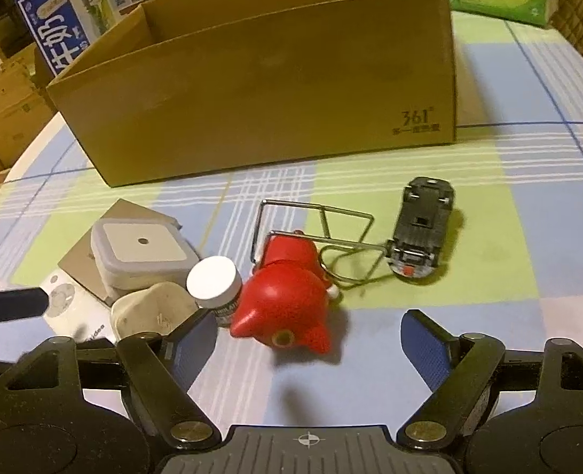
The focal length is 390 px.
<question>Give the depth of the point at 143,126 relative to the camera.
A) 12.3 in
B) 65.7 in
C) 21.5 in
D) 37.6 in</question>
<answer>A</answer>
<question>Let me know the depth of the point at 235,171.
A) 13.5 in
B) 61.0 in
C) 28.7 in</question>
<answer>A</answer>
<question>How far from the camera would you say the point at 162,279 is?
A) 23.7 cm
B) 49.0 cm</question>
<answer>A</answer>
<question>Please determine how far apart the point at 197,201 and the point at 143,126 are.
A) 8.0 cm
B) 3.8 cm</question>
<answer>A</answer>
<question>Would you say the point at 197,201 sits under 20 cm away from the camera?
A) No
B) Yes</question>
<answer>A</answer>
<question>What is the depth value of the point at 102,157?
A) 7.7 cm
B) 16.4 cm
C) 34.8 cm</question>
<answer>C</answer>
